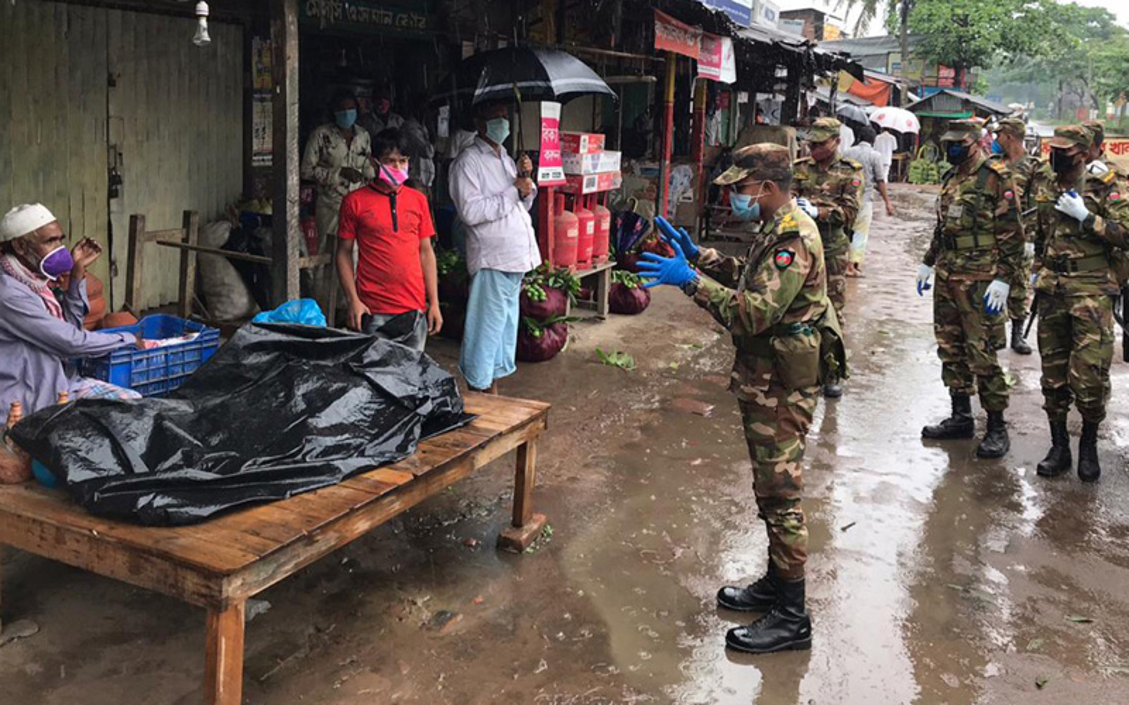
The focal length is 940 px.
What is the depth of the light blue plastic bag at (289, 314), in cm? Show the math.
Endpoints: (252, 319), (327, 323)
Real size ≈ 35.7 cm
Size in the image = √((327 - 252)² + (323 - 319)²) = 75 px
Depth = focal length × real size / size in the image = 940 × 35.7 / 75 = 447.4 cm
